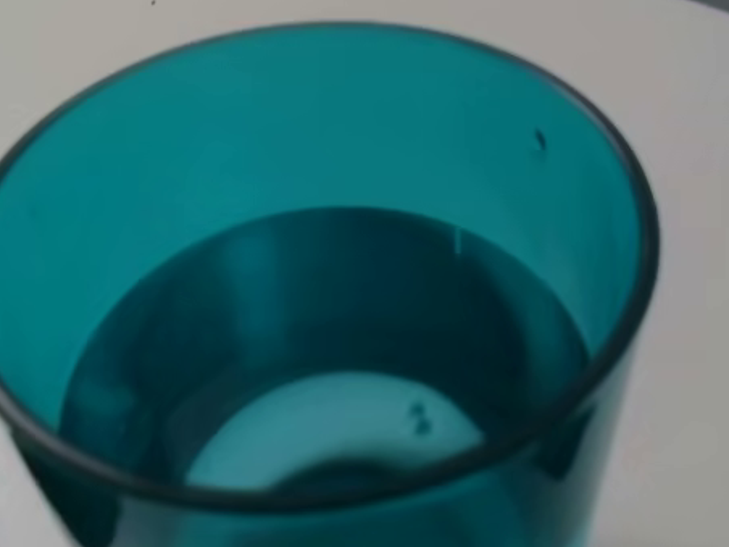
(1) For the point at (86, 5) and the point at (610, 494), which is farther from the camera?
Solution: The point at (86, 5), by depth.
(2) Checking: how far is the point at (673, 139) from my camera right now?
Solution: The depth is 0.260 meters.
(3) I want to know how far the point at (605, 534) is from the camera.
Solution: About 0.190 meters from the camera.
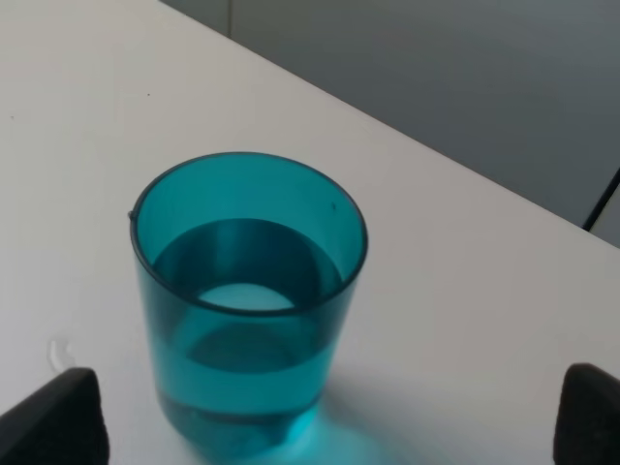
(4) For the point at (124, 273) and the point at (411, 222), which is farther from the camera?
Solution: The point at (411, 222), by depth.
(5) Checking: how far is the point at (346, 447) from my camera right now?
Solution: The depth is 0.244 meters.
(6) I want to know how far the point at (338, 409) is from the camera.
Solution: About 0.255 meters from the camera.
